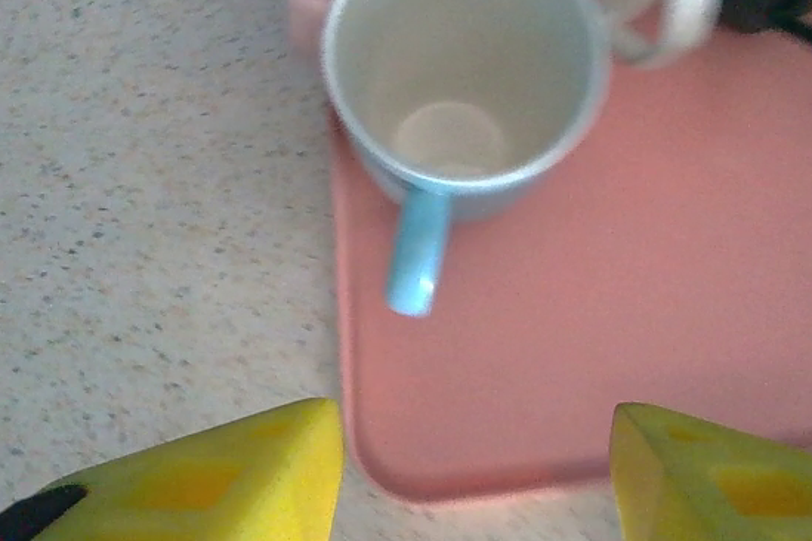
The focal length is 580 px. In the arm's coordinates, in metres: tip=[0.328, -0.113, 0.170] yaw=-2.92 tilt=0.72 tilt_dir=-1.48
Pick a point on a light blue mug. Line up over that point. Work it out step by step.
Light blue mug: pixel (426, 6)
Spot straight below the gripper: (435, 390)
Error right in the image ≈ -0.010 m
Error up in the image ≈ 0.126 m
Image right, in the arm's axes = (cos(yaw), sin(yaw)) = (cos(-2.92), sin(-2.92)) = (-0.976, -0.220)
Image up, in the arm's axes = (-sin(yaw), cos(yaw)) = (0.220, -0.976)
Move = error right · image right + error up · image up = -0.010 · (-0.976, -0.220) + 0.126 · (0.220, -0.976) = (0.037, -0.121) m
New position = tip + move = (0.328, -0.113) + (0.037, -0.121) = (0.365, -0.234) m
Distance to move = √(0.037² + (-0.121)²) = 0.127 m
Lined up already (within 0.02 m)? 0.127 ≥ 0.02, so no
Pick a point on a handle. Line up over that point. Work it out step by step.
Handle: pixel (419, 235)
Spot straight below the gripper: (435, 390)
Error right in the image ≈ -0.009 m
Error up in the image ≈ 0.047 m
Image right, in the arm's axes = (cos(yaw), sin(yaw)) = (cos(-2.92), sin(-2.92)) = (-0.976, -0.220)
Image up, in the arm's axes = (-sin(yaw), cos(yaw)) = (0.220, -0.976)
Move = error right · image right + error up · image up = -0.009 · (-0.976, -0.220) + 0.047 · (0.220, -0.976) = (0.019, -0.044) m
New position = tip + move = (0.328, -0.113) + (0.019, -0.044) = (0.347, -0.157) m
Distance to move = √(0.019² + (-0.044)²) = 0.048 m
Lined up already (within 0.02 m)? 0.048 ≥ 0.02, so no
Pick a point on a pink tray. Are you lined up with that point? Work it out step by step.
Pink tray: pixel (725, 262)
Spot straight below the gripper: (435, 390)
Error right in the image ≈ 0.133 m
Error up in the image ≈ 0.057 m
Image right, in the arm's axes = (cos(yaw), sin(yaw)) = (cos(-2.92), sin(-2.92)) = (-0.976, -0.220)
Image up, in the arm's axes = (-sin(yaw), cos(yaw)) = (0.220, -0.976)
Move = error right · image right + error up · image up = 0.133 · (-0.976, -0.220) + 0.057 · (0.220, -0.976) = (-0.117, -0.085) m
New position = tip + move = (0.328, -0.113) + (-0.117, -0.085) = (0.211, -0.198) m
Distance to move = √((-0.117)² + (-0.085)²) = 0.145 m
Lined up (within 0.02 m)? 0.145 ≥ 0.02, so no
